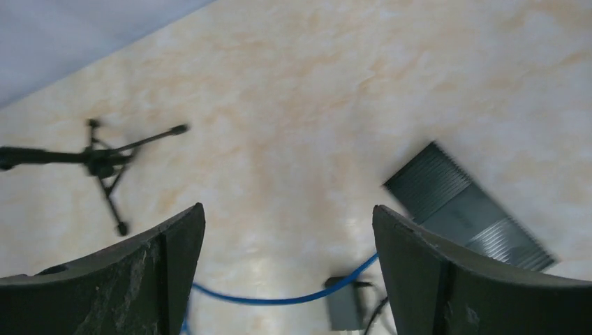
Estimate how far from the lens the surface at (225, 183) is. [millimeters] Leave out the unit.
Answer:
393
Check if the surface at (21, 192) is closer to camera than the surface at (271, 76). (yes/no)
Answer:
No
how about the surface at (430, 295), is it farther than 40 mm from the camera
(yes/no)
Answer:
Yes
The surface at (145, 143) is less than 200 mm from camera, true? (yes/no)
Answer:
No
